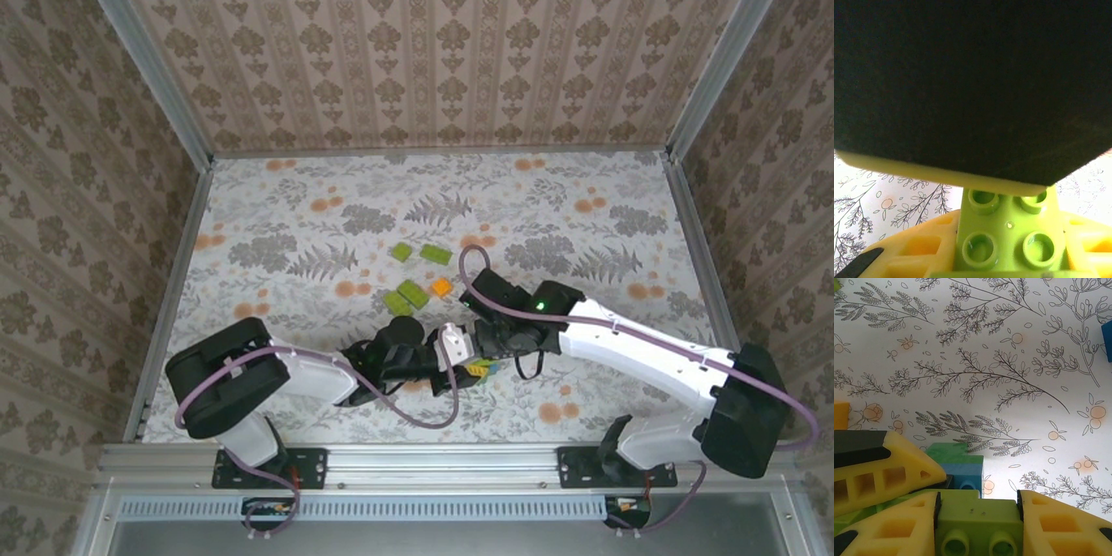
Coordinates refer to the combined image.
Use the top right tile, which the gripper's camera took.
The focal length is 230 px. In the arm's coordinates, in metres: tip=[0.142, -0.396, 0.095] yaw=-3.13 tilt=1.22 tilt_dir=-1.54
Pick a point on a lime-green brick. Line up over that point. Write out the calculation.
Lime-green brick: pixel (1006, 232)
Going straight down, the gripper lands at: (1010, 221)
Gap right in the image ≈ 0.000 m
Gap up in the image ≈ -0.013 m
Image right, in the arm's axes = (cos(yaw), sin(yaw)) = (cos(-3.13), sin(-3.13)) = (-1.000, -0.012)
Image up, in the arm's axes = (-sin(yaw), cos(yaw)) = (0.012, -1.000)
Move = gap right * image right + gap up * image up = 0.000 * (-1.000, -0.012) + (-0.013) * (0.012, -1.000) = (0.000, 0.013) m
New position = tip + move = (0.142, -0.396) + (0.000, 0.013) = (0.142, -0.383) m
Length of the move = sqrt(0.000^2 + 0.013^2) = 0.013 m
Lined up to begin with (within 0.02 m)? 0.013 < 0.02, so yes
